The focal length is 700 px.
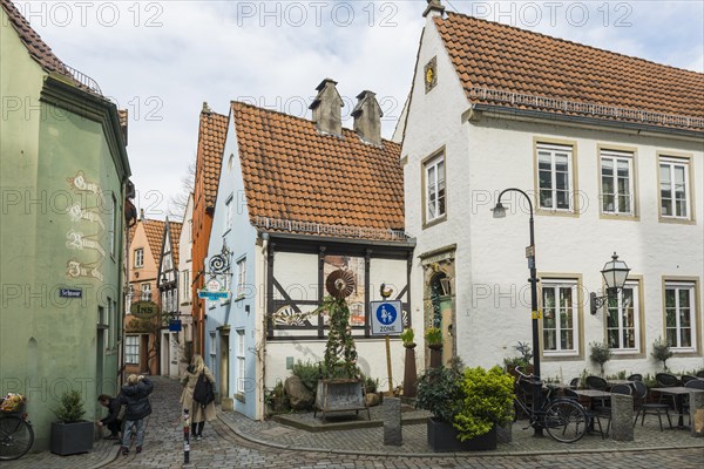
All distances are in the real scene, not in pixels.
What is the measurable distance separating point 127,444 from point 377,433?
4.56 meters

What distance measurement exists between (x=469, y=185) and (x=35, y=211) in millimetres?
8688

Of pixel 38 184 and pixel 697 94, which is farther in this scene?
pixel 697 94

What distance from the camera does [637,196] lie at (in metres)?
16.4

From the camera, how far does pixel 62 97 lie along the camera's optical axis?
13.1m

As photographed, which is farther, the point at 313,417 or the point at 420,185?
the point at 420,185

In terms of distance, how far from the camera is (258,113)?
20469 millimetres

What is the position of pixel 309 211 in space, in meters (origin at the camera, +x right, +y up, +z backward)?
(-1.10, 0.59, -18.11)

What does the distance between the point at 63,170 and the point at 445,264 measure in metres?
8.48

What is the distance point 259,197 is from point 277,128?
135 inches

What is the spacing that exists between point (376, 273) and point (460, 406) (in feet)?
23.8

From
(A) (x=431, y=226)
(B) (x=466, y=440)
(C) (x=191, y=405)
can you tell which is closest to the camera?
(B) (x=466, y=440)

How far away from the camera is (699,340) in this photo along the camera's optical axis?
54.3 ft

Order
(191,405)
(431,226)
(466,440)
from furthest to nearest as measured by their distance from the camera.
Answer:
(431,226)
(191,405)
(466,440)

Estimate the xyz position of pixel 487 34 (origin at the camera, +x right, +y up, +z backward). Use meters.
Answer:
(3.51, 5.19, -18.23)

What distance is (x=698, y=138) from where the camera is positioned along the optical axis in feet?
56.0

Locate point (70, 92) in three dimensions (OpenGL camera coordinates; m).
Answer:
(-5.27, 2.67, -13.19)

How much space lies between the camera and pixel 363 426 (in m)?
14.2

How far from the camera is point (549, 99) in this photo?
16141 millimetres

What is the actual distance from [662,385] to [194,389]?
396 inches

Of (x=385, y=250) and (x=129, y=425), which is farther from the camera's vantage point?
(x=385, y=250)

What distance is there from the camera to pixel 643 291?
1616 centimetres

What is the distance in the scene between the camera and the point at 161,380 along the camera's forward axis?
34438mm
